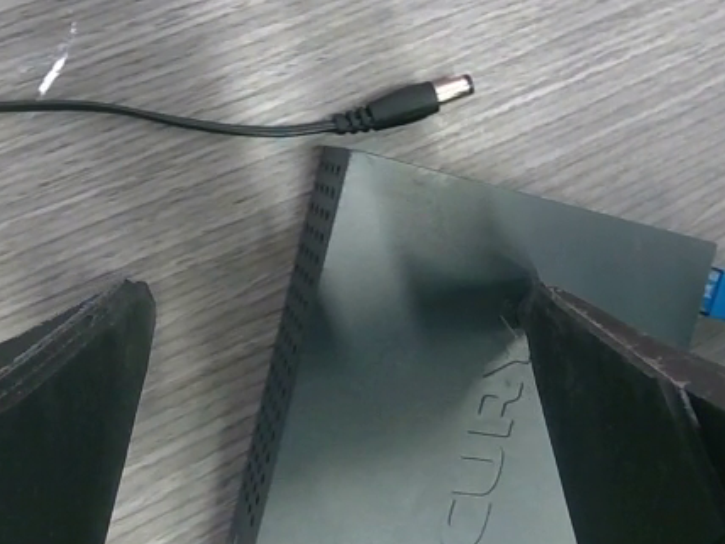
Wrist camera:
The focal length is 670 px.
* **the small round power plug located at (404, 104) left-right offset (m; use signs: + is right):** 0.015
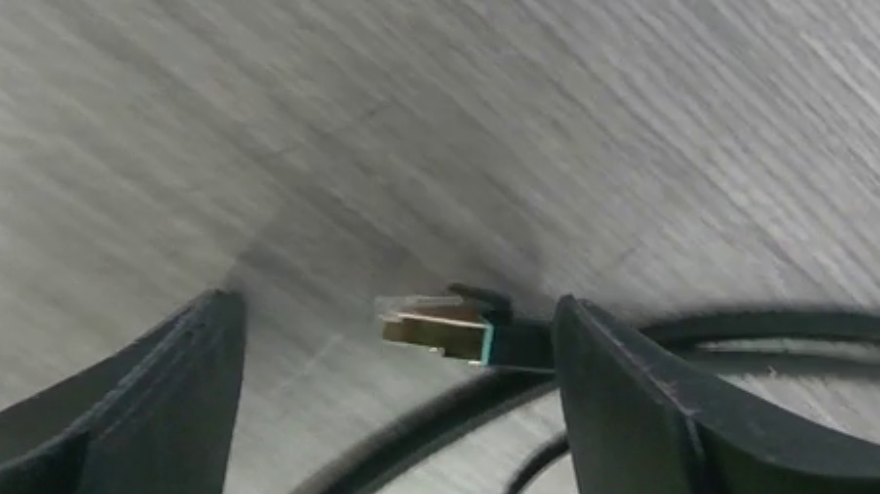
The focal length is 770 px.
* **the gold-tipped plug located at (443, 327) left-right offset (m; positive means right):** 0.009
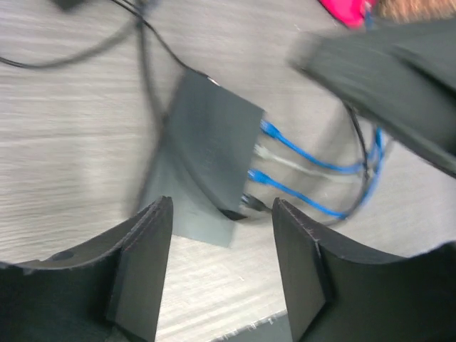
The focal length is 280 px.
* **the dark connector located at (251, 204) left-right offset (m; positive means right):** 0.030
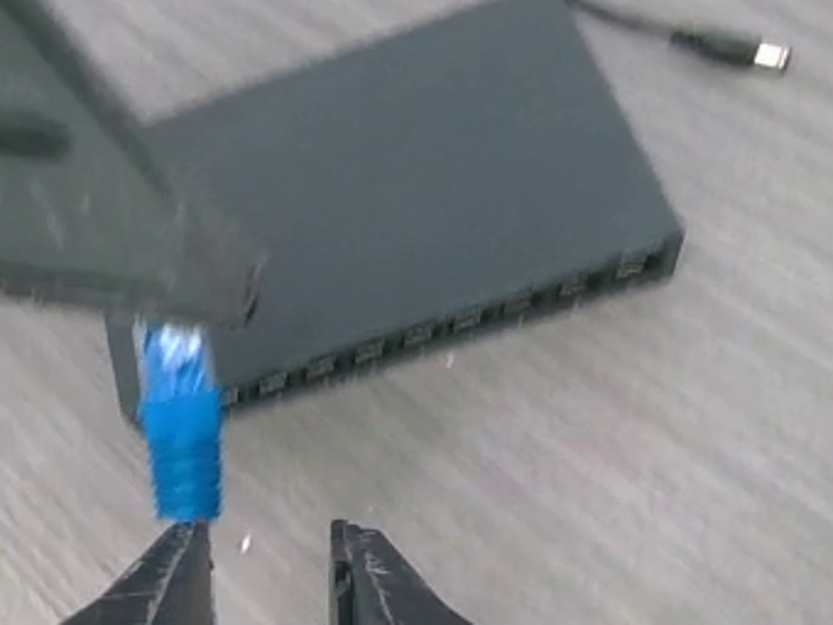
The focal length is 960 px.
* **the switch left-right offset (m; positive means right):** 0.040
